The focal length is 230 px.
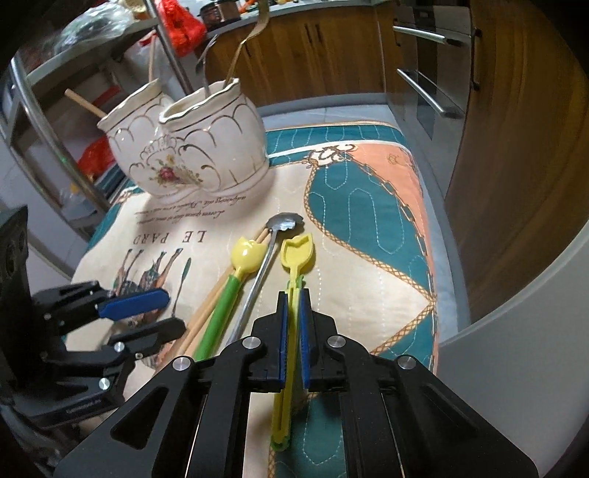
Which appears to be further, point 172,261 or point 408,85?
point 408,85

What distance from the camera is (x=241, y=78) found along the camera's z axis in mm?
1221

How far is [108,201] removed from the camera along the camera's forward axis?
0.417 meters

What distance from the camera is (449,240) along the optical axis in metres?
0.585

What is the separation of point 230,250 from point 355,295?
0.101 m

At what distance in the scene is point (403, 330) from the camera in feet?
0.359

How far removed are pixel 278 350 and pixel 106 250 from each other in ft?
0.943

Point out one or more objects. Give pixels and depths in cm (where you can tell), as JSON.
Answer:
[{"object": "yellow plastic spoon", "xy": [296, 257], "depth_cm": 15.0}, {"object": "metal spoon", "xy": [258, 279], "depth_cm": 14.9}, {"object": "green-handled yellow spoon", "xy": [225, 305], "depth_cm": 13.9}, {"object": "metal rack", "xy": [44, 129]}]

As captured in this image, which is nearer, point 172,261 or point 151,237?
point 172,261

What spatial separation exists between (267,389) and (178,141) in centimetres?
18.3

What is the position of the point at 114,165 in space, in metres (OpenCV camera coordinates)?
(-0.477, -0.205, 0.430)

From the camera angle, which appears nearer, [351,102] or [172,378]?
[172,378]

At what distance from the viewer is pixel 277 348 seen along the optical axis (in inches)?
3.16

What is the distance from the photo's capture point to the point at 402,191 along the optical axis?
165mm

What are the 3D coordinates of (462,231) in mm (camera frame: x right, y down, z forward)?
(448, -31, 487)

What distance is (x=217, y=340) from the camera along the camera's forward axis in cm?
12.8

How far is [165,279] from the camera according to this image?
0.172 meters

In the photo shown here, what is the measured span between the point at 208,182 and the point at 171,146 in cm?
4.9
